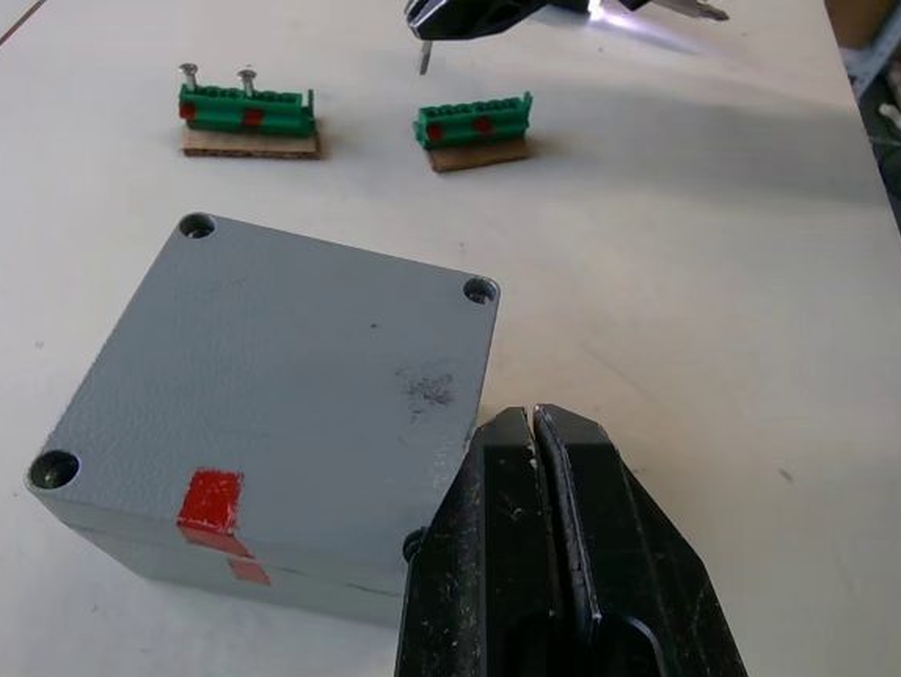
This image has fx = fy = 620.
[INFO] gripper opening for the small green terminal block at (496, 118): 0.016 m
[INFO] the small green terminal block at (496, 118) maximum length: 0.047 m
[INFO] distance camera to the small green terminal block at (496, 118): 0.246 m
